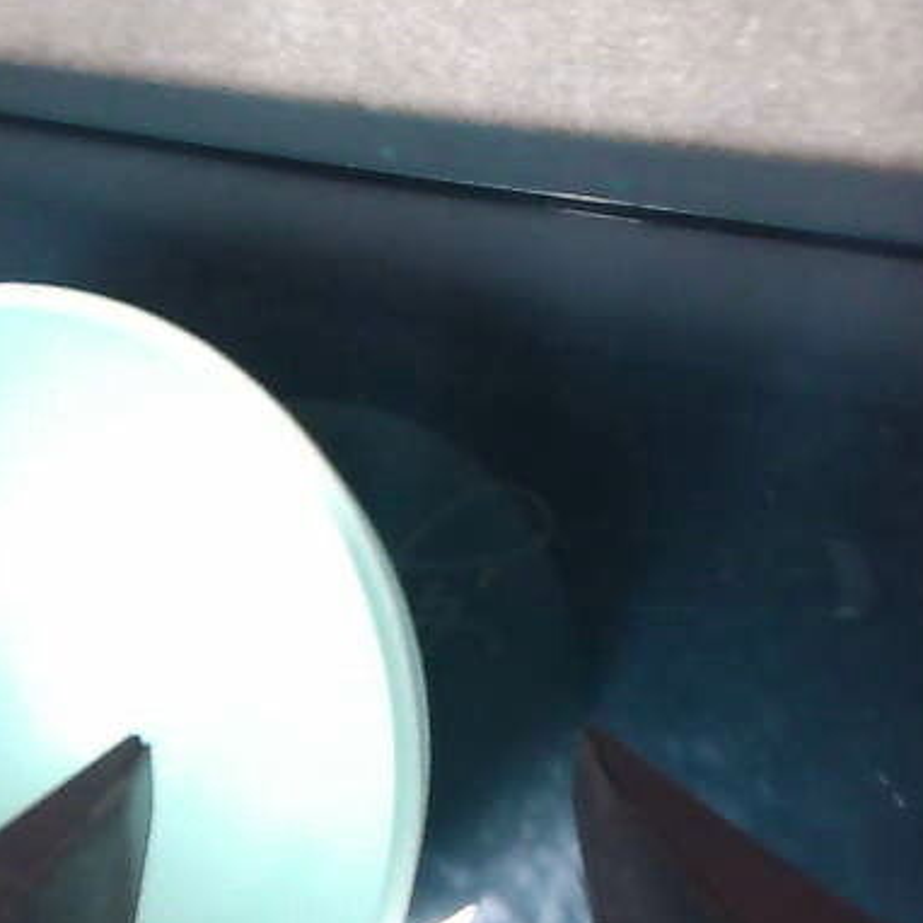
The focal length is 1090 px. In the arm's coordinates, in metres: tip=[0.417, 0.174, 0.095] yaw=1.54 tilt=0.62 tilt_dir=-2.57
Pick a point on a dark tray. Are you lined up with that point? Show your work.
Dark tray: at (774, 537)
Where the gripper would land if lowered vertically: (382, 763)
Error right in the picture ≈ 0.044 m
Error up in the picture ≈ 0.031 m
Picture right, in the arm's axes = (cos(yaw), sin(yaw)) = (cos(1.54), sin(1.54)) = (0.031, 1.000)
Picture up, in the arm's axes = (-sin(yaw), cos(yaw)) = (-1.000, 0.031)
Move = error right × picture right + error up × picture up = 0.044 × (0.031, 1.000) + 0.031 × (-1.000, 0.031) = (-0.030, 0.045) m
Target = tip + move = (0.417, 0.174) + (-0.030, 0.045) = (0.387, 0.219) m
Length of the move = √((-0.030)² + 0.045²) = 0.054 m
Lined up (within 0.02 m)? 0.054 ≥ 0.02, so no
